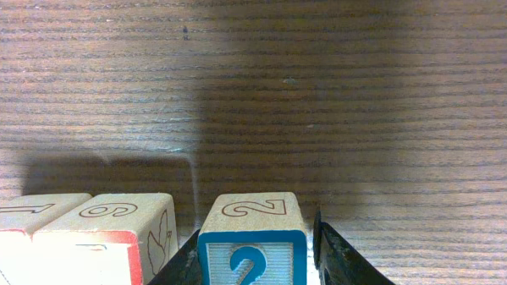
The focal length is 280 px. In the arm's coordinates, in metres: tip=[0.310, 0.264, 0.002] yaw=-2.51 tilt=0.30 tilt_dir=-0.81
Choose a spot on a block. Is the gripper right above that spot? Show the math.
Block: at (253, 237)
Going straight down, the gripper lands at: (256, 251)
Error right in the image ≈ 0.000 m
Error up in the image ≈ 0.014 m
Image right, in the arm's axes = (cos(yaw), sin(yaw)) = (cos(-2.51), sin(-2.51)) = (-0.807, -0.590)
Image up, in the arm's axes = (-sin(yaw), cos(yaw)) = (0.590, -0.807)
Move = error right × image right + error up × image up = 0.000 × (-0.807, -0.590) + 0.014 × (0.590, -0.807) = (0.008, -0.011) m
New position = tip + move = (0.310, 0.264) + (0.008, -0.011) = (0.318, 0.253) m
Distance to move = √(0.008² + (-0.011)²) = 0.014 m
Lined up (within 0.02 m)? 0.014 < 0.02, so yes
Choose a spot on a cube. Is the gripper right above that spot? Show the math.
Cube: at (18, 216)
Going straight down, the gripper lands at: (256, 251)
Error right in the image ≈ -0.072 m
Error up in the image ≈ 0.015 m
Image right, in the arm's axes = (cos(yaw), sin(yaw)) = (cos(-2.51), sin(-2.51)) = (-0.807, -0.590)
Image up, in the arm's axes = (-sin(yaw), cos(yaw)) = (0.590, -0.807)
Move = error right × image right + error up × image up = -0.072 × (-0.807, -0.590) + 0.015 × (0.590, -0.807) = (0.067, 0.030) m
New position = tip + move = (0.310, 0.264) + (0.067, 0.030) = (0.377, 0.294) m
Distance to move = √(0.067² + 0.030²) = 0.073 m
Lined up (within 0.02 m)? 0.073 ≥ 0.02, so no
